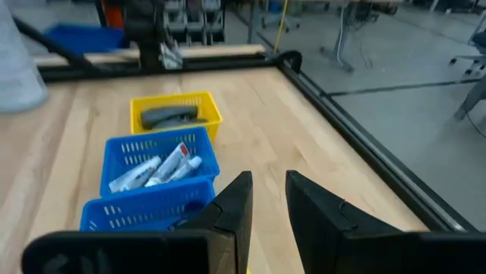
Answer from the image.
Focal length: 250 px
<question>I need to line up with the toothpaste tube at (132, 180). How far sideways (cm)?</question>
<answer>I need to move sideways to line up with the toothpaste tube at (132, 180), and the move is 17.1 cm to the left.</answer>
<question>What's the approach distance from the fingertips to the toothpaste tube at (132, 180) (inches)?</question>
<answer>The axial distance from the jaws to the toothpaste tube at (132, 180) is 8.3 in.</answer>
